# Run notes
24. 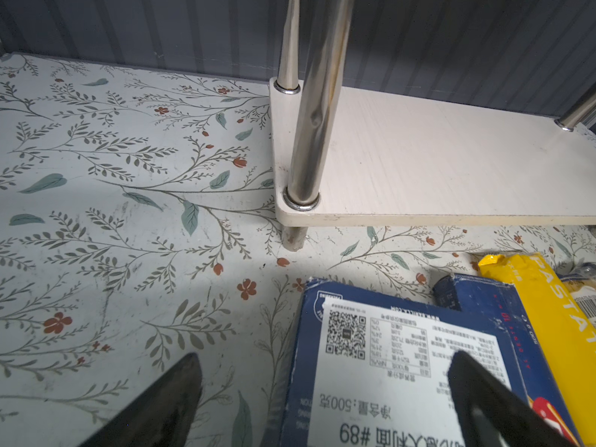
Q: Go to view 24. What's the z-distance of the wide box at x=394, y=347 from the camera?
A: 142 mm.
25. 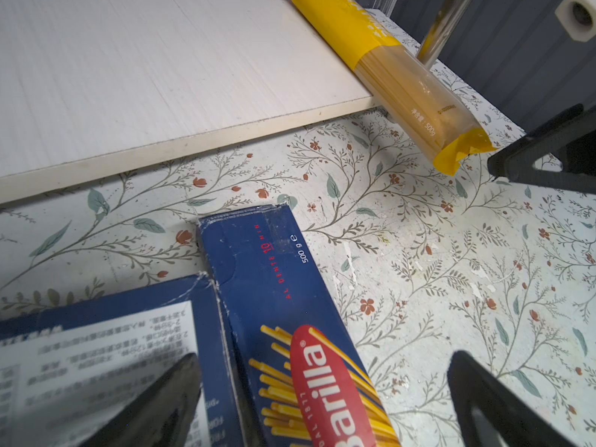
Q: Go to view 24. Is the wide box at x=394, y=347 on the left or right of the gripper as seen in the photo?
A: Right.
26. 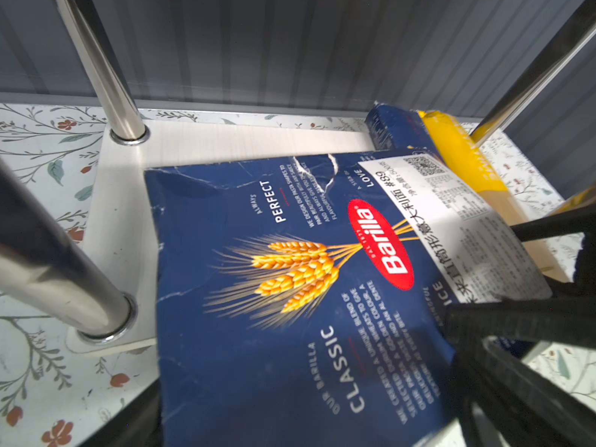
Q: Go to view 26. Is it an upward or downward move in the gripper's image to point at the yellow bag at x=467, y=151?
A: Up.
